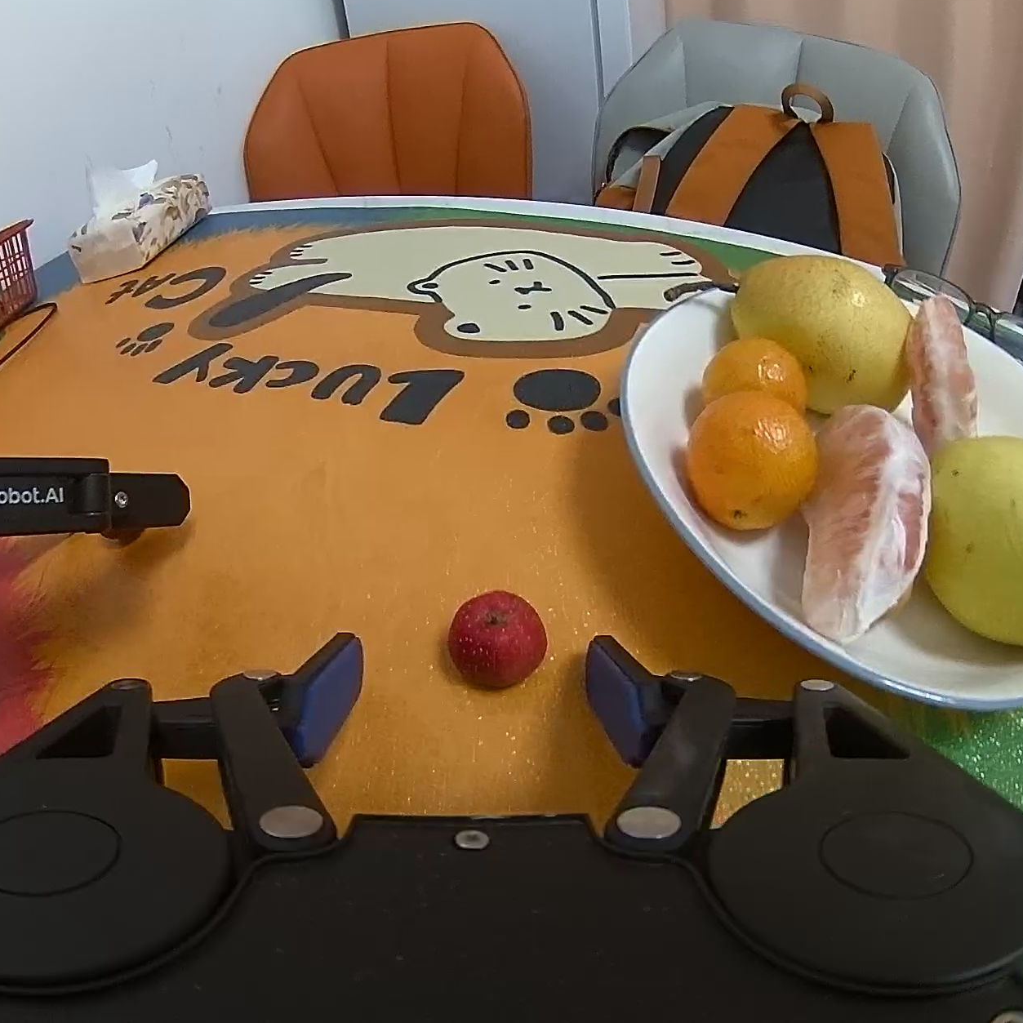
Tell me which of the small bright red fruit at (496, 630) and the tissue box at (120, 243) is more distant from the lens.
My answer is the tissue box.

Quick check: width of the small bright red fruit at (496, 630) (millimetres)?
26 millimetres

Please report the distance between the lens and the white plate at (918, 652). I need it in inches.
Looks like 5.5 inches.

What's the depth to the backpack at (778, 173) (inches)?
It's roughly 20.3 inches from the lens.

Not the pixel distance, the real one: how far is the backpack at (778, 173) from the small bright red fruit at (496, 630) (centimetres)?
I get 61.2 centimetres.

